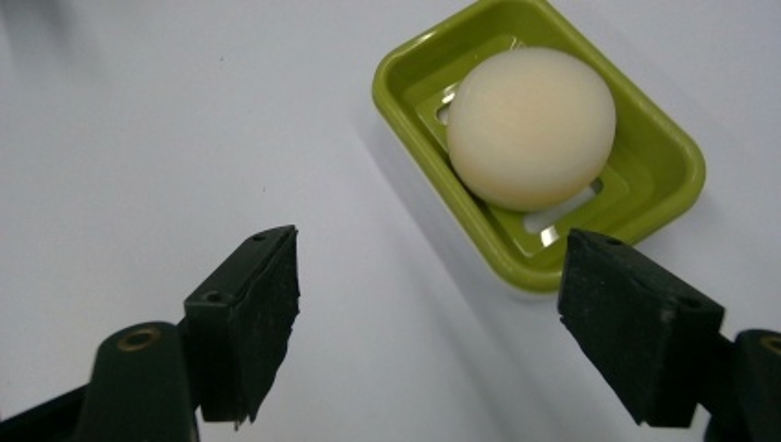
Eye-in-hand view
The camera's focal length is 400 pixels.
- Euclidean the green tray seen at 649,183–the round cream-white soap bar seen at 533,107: 6.8 cm.
